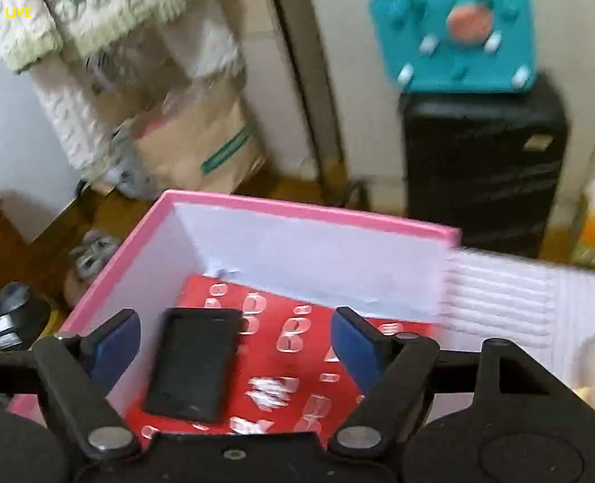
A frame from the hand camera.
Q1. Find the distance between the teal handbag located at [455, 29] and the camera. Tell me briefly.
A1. Roughly 61.3 cm.

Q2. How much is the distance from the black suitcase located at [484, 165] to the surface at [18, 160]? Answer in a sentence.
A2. That's roughly 141.1 cm.

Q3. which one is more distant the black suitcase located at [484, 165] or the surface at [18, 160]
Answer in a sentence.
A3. The more distant is the surface at [18, 160].

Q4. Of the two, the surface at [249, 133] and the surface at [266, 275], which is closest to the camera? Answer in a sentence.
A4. Pretty sure it's the surface at [266, 275].

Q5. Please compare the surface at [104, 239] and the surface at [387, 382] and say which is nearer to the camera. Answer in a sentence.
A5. The surface at [387, 382] is closer.

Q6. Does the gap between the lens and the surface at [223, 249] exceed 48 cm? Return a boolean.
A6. False

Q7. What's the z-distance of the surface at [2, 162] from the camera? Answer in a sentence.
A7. That's 115.4 cm.

